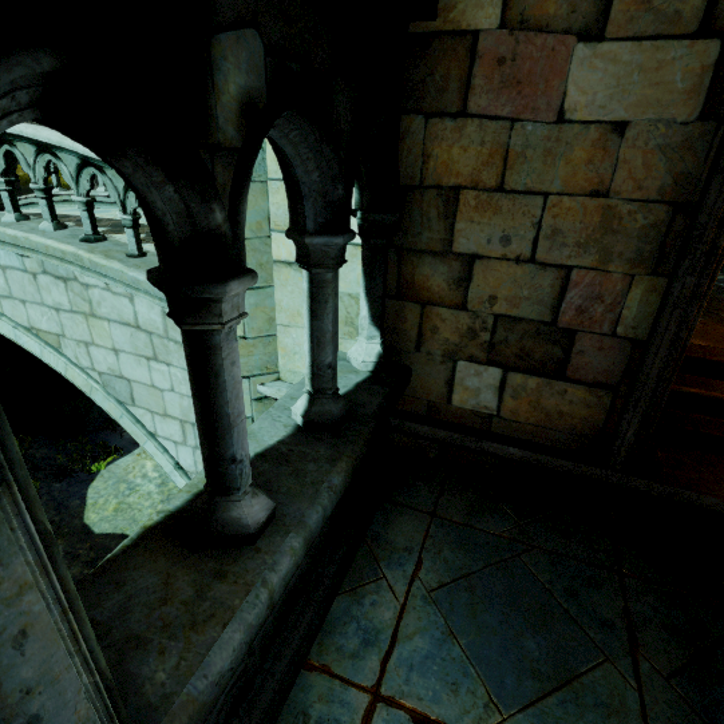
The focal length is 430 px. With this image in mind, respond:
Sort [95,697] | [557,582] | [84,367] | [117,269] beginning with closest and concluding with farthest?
[95,697] < [557,582] < [117,269] < [84,367]

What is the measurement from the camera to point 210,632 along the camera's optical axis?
5.43ft

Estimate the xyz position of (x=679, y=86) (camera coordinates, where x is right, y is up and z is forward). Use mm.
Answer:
(1833, 1592, 2449)

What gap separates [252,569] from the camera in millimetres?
1901

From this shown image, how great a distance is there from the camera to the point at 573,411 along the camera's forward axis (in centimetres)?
348

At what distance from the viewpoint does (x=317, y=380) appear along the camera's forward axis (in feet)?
8.93

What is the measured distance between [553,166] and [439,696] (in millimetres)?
3275

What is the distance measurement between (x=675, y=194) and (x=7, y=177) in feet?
23.6

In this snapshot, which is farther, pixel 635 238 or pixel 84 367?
pixel 84 367

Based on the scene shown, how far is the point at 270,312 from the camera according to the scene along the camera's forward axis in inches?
163

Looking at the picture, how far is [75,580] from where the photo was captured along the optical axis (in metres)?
8.84

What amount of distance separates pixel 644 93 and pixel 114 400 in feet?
21.8

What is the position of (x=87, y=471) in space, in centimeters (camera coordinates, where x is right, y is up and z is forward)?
(-709, -284, 1117)

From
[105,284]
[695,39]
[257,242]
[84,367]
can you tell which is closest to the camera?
[695,39]

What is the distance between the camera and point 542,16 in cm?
255

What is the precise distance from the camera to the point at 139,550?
1968 mm

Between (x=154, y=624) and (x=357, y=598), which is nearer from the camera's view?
(x=154, y=624)

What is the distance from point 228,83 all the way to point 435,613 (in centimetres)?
299

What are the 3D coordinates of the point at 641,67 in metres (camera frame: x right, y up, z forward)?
(1.63, 1.72, 2.48)

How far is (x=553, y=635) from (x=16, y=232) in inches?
269

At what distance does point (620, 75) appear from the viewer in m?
2.53

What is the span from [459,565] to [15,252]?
20.7 ft

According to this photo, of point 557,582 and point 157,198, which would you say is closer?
point 157,198
